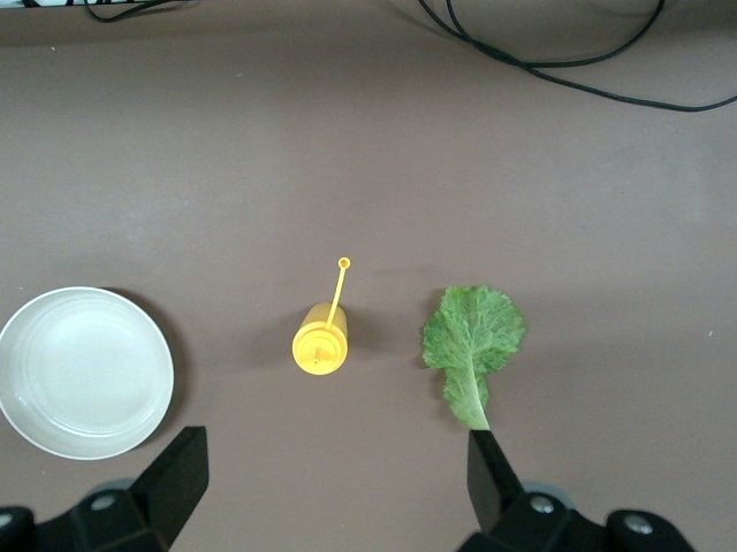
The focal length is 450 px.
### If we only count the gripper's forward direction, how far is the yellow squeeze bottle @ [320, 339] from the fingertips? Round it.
21 cm

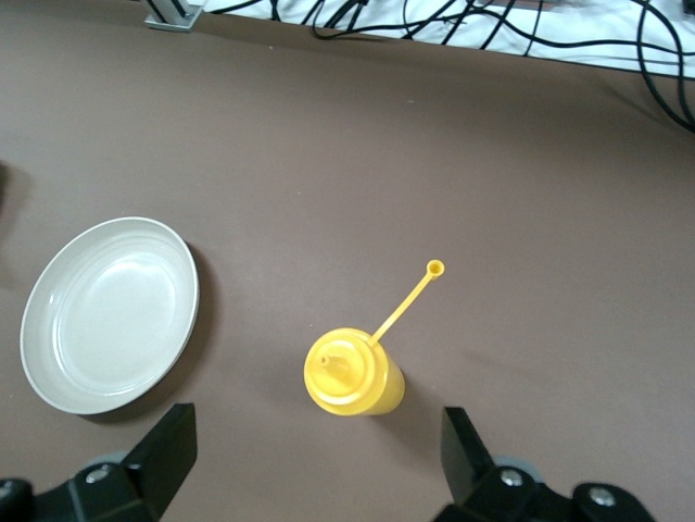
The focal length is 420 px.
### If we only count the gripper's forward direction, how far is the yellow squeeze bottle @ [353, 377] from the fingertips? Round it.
5 cm

